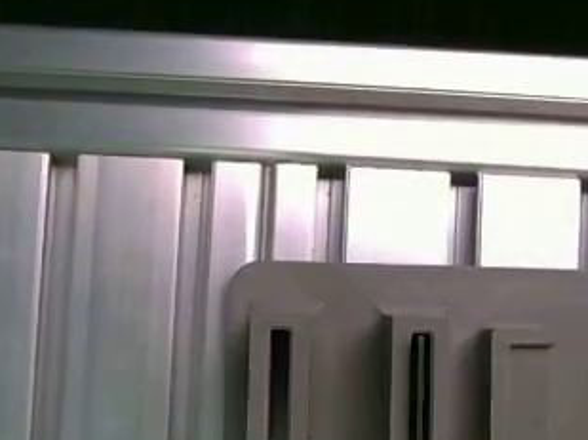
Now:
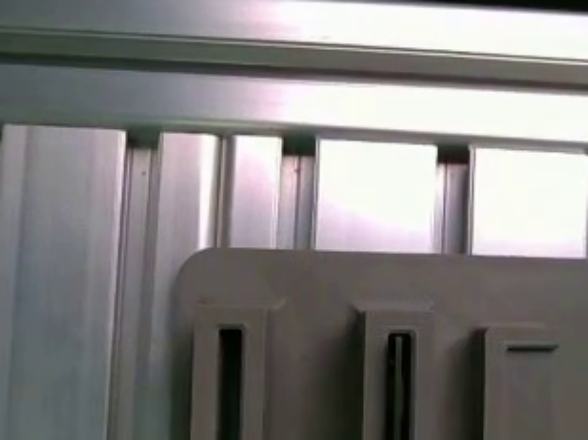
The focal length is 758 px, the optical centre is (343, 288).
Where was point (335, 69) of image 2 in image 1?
[363, 106]
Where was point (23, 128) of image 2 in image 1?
[96, 158]
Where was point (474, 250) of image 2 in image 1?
[482, 261]
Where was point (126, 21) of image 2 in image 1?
[183, 65]
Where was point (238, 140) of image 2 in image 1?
[280, 167]
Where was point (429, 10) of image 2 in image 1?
[443, 55]
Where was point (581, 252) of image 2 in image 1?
[573, 263]
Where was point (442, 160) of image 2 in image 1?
[454, 183]
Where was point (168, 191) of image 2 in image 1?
[220, 211]
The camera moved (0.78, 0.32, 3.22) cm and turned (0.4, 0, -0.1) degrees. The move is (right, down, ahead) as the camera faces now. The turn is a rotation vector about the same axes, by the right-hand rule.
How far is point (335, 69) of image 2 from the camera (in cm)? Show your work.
Match in image 1: (363, 106)
Lens distortion: small
Corrected for the turn = (363, 106) rotated by (-0.4, 0, 0.1) degrees = (363, 112)
Parallax in y = 112 - 69 = 43 px
Pixels from centre = 112 - 288 = -176 px
Depth = (focal length * move down - pixels from centre * move ahead) / parallax = (758 * 0.32 - (-176) * 3.22) / 43 = (242.56 - (-566.72)) / 43 = 809.28 / 43 = 18.8 cm
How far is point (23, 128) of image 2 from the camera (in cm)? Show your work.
Match in image 1: (96, 158)
Lens distortion: small
Corrected for the turn = (96, 158) rotated by (-0.4, 0, 0.1) degrees = (97, 163)
Parallax in x = 97 - 23 = 74 px
Pixels from centre = 97 - 343 = -246 px
Depth = (focal length * move right - pixels from centre * move ahead) / parallax = (758 * 0.78 - (-246) * 3.22) / 74 = (591.24 - (-792.12)) / 74 = 1383.36 / 74 = 18.7 cm
